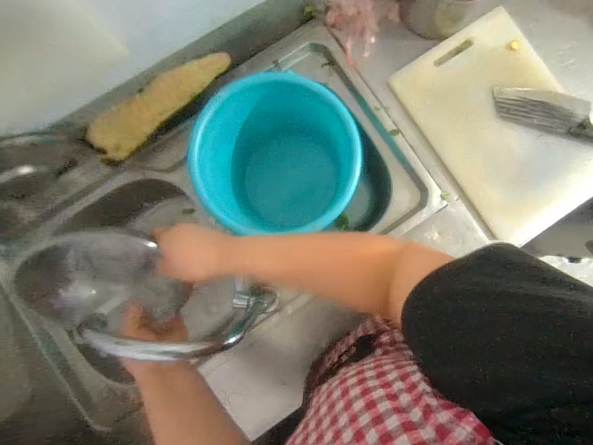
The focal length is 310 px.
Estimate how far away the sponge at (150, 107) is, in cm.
53.4
